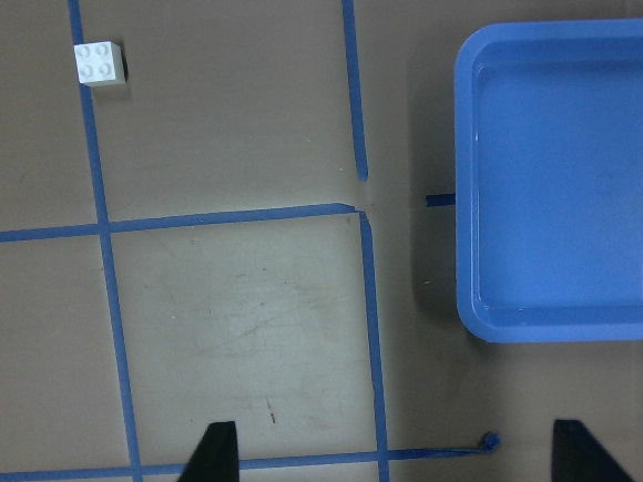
Tell me how much farther the gripper must advance to line up with the block. Round it. Spell it out. thirty centimetres
Suppose you drive the end effector forward by 80 centimetres. Would you still come up short of the blue tray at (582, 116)? Reply YES or NO. NO
need to line up on the block, how much each way
Round it. Spell it out. twenty-three centimetres left and eighteen centimetres up
How far vertically does the blue tray sit from the gripper's forward line, in the gripper's own frame? Round it. Spell it out. thirteen centimetres up
Work out how far left or right the blue tray is from the claw. Round it. Spell it out. eighteen centimetres right
